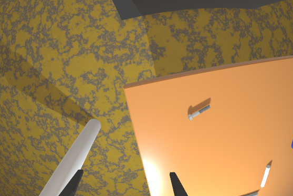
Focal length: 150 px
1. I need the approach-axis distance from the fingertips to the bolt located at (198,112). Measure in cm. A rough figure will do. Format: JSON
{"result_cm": 8}
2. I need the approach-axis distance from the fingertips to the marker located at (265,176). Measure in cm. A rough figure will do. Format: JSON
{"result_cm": 8}
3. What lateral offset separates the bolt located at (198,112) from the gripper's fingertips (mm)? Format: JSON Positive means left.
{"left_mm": -109}
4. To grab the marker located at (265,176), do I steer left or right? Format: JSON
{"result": "right"}
